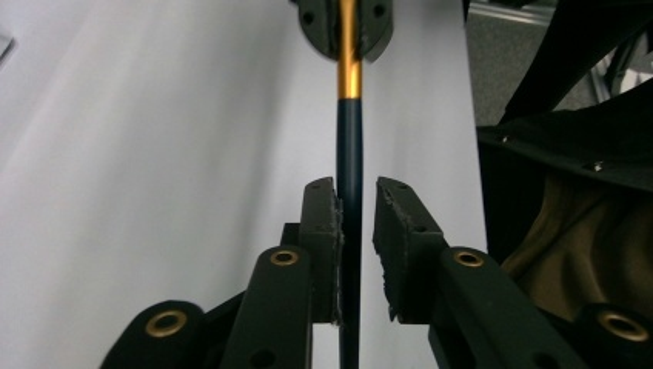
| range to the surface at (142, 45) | 22.2 cm |
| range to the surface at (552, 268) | 27.9 cm |
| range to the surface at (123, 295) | 16.6 cm |
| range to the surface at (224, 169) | 19.5 cm |
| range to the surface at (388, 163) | 20.7 cm |
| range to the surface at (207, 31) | 23.1 cm |
